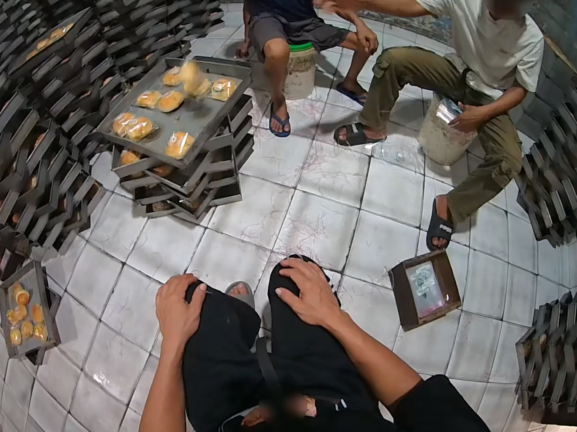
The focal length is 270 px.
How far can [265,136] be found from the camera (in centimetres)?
131.6

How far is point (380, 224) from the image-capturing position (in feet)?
3.68

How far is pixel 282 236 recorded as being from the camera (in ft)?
3.61

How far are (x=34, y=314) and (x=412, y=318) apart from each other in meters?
1.69

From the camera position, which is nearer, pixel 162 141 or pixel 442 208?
pixel 162 141

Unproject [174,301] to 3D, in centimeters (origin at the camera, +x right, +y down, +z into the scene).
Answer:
(-21.1, 16.4, 45.3)

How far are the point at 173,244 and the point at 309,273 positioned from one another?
0.78m

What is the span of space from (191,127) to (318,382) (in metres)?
0.81

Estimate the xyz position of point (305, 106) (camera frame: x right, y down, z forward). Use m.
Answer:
(0.110, -0.605, 1.405)

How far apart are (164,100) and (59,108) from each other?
688mm

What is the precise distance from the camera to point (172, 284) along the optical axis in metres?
0.49

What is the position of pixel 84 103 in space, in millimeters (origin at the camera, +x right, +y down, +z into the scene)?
(-1035, -599, 996)

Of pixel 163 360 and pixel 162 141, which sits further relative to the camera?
pixel 162 141

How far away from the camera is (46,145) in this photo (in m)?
0.71

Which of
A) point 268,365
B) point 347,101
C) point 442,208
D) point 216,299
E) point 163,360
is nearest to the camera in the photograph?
point 163,360

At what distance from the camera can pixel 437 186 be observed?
3.945 feet

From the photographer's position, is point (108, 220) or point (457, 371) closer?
point (457, 371)

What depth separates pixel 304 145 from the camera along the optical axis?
128.8cm

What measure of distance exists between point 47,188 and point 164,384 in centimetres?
97.5

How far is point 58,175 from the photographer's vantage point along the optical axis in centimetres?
85.1

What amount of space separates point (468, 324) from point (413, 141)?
95.5 cm

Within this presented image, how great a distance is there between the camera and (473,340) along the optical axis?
845mm

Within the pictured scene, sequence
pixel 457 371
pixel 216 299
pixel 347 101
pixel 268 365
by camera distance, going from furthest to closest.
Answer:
pixel 347 101
pixel 457 371
pixel 216 299
pixel 268 365
